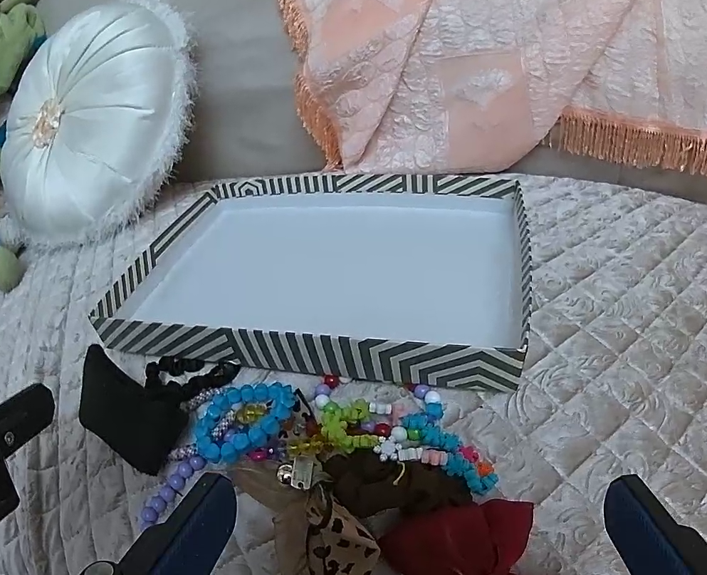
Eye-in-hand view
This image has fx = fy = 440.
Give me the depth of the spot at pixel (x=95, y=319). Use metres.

About 0.309 meters.

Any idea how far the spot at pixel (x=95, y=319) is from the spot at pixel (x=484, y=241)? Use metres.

About 0.332 meters.

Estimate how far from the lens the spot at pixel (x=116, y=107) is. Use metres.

About 0.462 meters.

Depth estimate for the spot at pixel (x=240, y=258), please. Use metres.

About 0.403 meters.

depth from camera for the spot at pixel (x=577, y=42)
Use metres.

About 0.360 meters.

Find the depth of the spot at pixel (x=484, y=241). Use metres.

About 0.370 meters.

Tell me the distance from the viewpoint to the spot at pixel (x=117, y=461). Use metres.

About 0.245 meters.

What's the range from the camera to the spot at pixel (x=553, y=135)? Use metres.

About 0.430 meters.

